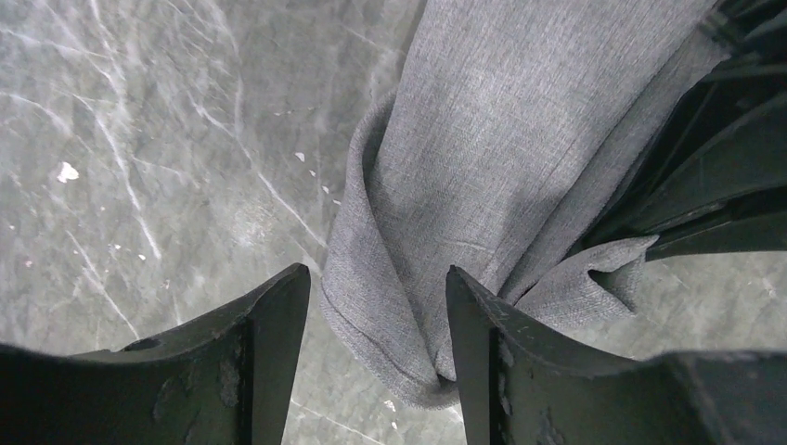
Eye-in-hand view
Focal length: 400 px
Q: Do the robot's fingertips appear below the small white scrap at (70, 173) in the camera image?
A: Yes.
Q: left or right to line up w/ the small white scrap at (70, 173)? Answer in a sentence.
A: Compared with the jaws, the small white scrap at (70, 173) is off to the left.
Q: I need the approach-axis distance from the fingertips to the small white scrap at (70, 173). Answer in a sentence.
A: Moving straight along its axis, the tool tip reaches the level of the small white scrap at (70, 173) after 80mm.
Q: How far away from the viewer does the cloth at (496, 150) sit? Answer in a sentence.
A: The distance from the camera to the cloth comes out to 175mm.
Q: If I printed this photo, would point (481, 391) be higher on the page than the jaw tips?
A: No.
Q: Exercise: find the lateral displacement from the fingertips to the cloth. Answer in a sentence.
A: The sideways correction needed to align the end effector with the cloth is 51mm to the right.
